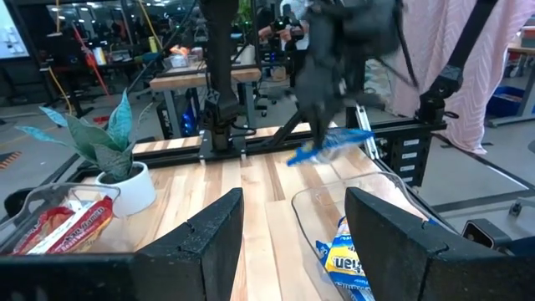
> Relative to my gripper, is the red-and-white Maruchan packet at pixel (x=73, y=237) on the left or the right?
left
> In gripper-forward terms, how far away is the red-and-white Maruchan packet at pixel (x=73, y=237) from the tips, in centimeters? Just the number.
18.7
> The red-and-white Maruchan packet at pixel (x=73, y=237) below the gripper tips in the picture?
yes
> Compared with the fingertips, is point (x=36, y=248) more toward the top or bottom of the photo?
bottom
